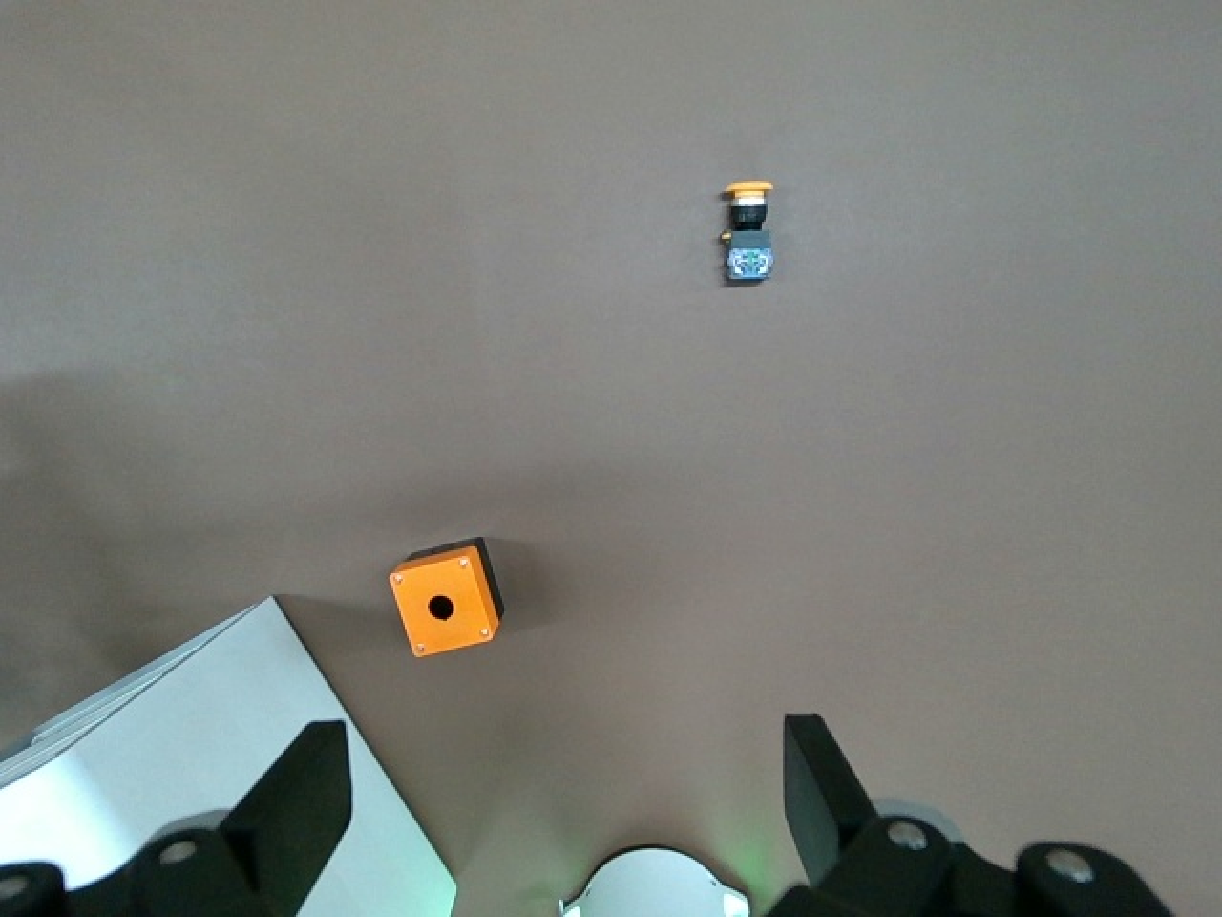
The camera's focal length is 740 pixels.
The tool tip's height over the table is 502 millimeters.
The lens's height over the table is 652 millimeters.
